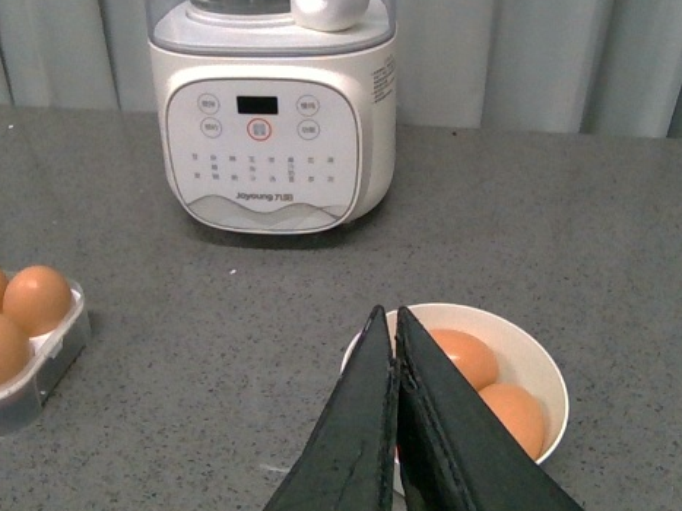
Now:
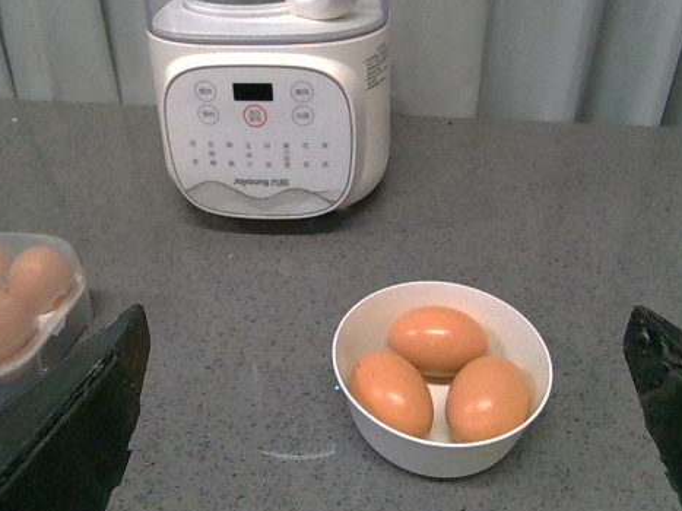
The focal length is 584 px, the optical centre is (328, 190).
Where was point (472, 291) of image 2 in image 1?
[482, 313]
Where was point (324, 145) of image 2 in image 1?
[330, 159]
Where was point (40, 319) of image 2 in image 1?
[36, 341]
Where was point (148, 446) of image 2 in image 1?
[148, 475]
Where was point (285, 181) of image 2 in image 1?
[289, 196]
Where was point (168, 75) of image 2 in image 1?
[170, 86]
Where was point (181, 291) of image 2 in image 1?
[182, 308]
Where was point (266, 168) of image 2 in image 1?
[270, 182]
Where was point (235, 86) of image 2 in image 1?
[239, 99]
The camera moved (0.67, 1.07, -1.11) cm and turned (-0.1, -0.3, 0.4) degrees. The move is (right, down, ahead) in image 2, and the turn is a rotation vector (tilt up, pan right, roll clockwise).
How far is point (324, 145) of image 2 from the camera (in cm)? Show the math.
Match in image 1: (330, 159)
Lens distortion: small
With the camera's turn undone = (330, 159) rotated by (0.1, 0.3, -0.4) degrees = (333, 158)
Disparity in y = 158 - 145 = 13 px
Pixels from centre = 158 - 190 = -32 px
Depth = (focal length · move down - pixels from centre · move ahead) / disparity = (584 · 1.07 - (-32) · (-1.11)) / 13 = (624.88 - 35.52) / 13 = 589.36 / 13 = 45.3 cm
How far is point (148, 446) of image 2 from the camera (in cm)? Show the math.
Match in image 1: (148, 475)
Lens distortion: small
With the camera's turn undone = (148, 475) rotated by (0.1, 0.3, -0.4) degrees = (153, 475)
Disparity in y = 475 - 446 = 29 px
Pixels from centre = 475 - 190 = 285 px
Depth = (focal length · move down - pixels from centre · move ahead) / disparity = (584 · 1.07 - 285 · (-1.11)) / 29 = (624.88 - (-316.35)) / 29 = 941.23 / 29 = 32.5 cm
